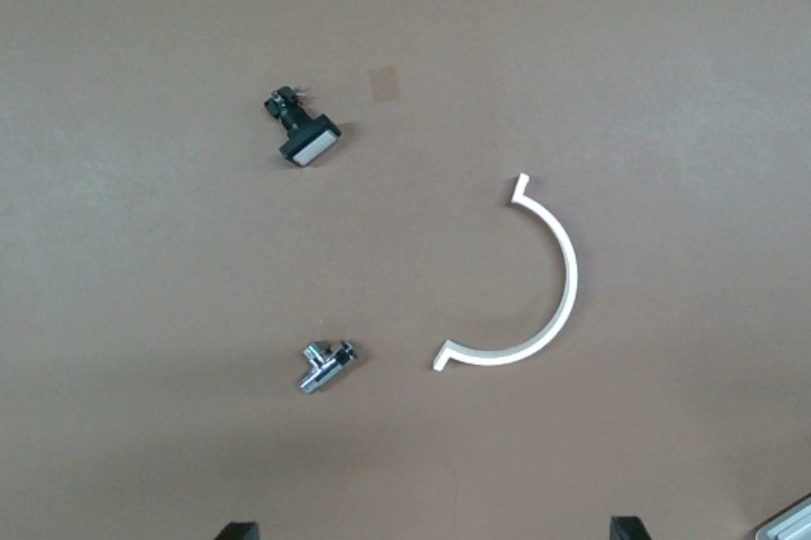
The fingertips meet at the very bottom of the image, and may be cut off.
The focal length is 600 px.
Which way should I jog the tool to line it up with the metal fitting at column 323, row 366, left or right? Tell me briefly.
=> Confirmed: left.
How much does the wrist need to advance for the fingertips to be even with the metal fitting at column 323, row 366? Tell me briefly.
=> Around 0.386m to go.
